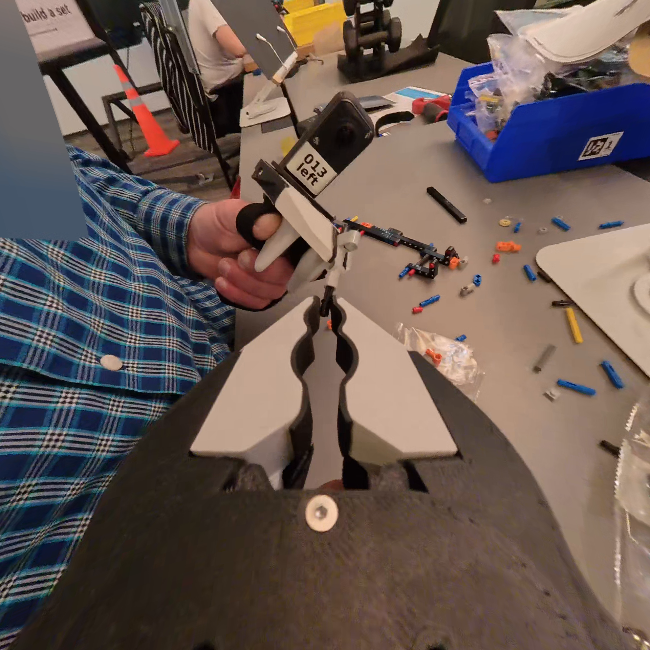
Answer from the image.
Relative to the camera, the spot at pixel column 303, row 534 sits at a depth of 4.7cm.
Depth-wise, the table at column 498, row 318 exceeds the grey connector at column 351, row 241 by 13.0cm.
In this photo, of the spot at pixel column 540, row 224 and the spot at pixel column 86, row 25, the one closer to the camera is the spot at pixel column 540, row 224.
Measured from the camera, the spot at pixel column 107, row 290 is 18.5cm away.
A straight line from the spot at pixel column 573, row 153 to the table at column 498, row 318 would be 31.4cm long.
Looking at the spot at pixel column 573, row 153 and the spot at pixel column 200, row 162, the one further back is the spot at pixel column 200, row 162.
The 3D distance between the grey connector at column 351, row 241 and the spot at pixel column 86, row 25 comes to 77.0cm.
